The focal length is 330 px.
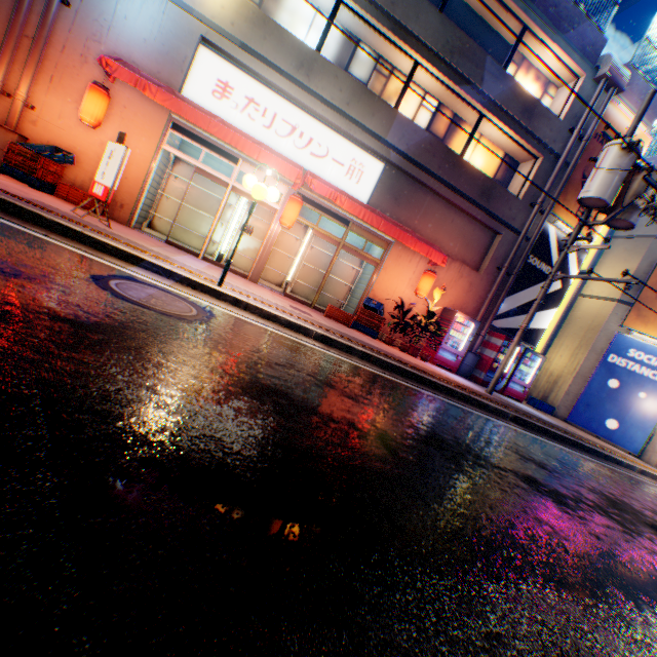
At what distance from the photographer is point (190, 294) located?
5359mm

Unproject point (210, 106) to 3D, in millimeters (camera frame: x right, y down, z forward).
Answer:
(-3296, -6232, 9211)

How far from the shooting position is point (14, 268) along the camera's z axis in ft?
9.76

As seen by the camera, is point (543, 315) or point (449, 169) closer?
point (449, 169)

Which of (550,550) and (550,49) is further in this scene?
(550,49)

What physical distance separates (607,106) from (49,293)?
17126 mm

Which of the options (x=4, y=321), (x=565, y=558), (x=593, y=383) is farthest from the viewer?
(x=593, y=383)

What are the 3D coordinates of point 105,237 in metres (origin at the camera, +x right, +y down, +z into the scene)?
(-3.80, -1.54, 5.59)

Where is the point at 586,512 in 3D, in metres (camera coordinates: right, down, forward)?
(2.97, 2.12, 3.77)

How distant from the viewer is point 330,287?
13.0 m

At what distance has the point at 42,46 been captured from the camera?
766 cm

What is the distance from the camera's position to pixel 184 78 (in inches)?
344

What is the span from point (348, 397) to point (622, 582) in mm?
2651

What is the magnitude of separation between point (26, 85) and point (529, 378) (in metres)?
17.7

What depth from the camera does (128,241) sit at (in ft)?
21.1

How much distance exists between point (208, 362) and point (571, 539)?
11.5 ft

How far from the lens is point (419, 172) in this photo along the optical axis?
10.9 meters

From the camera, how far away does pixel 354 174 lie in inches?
417

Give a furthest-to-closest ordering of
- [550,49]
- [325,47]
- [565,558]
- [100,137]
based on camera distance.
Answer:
[550,49], [325,47], [100,137], [565,558]

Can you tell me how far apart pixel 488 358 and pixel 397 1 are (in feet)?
38.5

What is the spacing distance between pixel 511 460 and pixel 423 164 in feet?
31.5

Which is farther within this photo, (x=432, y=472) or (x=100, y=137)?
(x=100, y=137)

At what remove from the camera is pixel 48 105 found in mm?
8180
